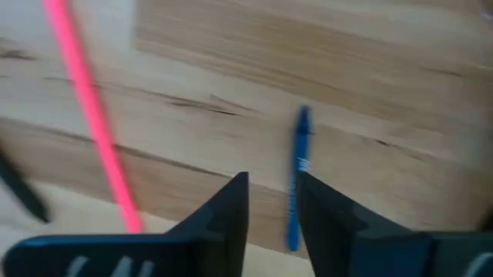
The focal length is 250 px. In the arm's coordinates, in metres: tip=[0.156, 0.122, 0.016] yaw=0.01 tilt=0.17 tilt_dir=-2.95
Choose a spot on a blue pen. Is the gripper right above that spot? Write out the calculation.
Blue pen: at (300, 146)
Going straight down, the gripper lands at: (280, 151)
Error right in the image: about 0.010 m
Error up in the image: about 0.004 m
Image right, in the arm's axes = (cos(yaw), sin(yaw)) = (cos(0.01), sin(0.01)) = (1.000, 0.010)
Image up, in the arm's axes = (-sin(yaw), cos(yaw)) = (-0.010, 1.000)
Move = error right * image right + error up * image up = 0.010 * (1.000, 0.010) + 0.004 * (-0.010, 1.000) = (0.010, 0.004) m
New position = tip + move = (0.156, 0.122) + (0.010, 0.004) = (0.166, 0.126) m
Distance to move = sqrt(0.010^2 + 0.004^2) = 0.011 m
Lined up (within 0.02 m)? 0.011 < 0.02, so yes
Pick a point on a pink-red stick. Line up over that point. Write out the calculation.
Pink-red stick: at (93, 122)
Going straight down, the gripper lands at: (280, 151)
Error right in the image: about -0.109 m
Error up in the image: about 0.012 m
Image right, in the arm's axes = (cos(yaw), sin(yaw)) = (cos(0.01), sin(0.01)) = (1.000, 0.010)
Image up, in the arm's axes = (-sin(yaw), cos(yaw)) = (-0.010, 1.000)
Move = error right * image right + error up * image up = -0.109 * (1.000, 0.010) + 0.012 * (-0.010, 1.000) = (-0.109, 0.011) m
New position = tip + move = (0.156, 0.122) + (-0.109, 0.011) = (0.047, 0.133) m
Distance to move = sqrt((-0.109)^2 + 0.011^2) = 0.110 m
Lined up to begin with (within 0.02 m)? 0.110 >= 0.02, so no
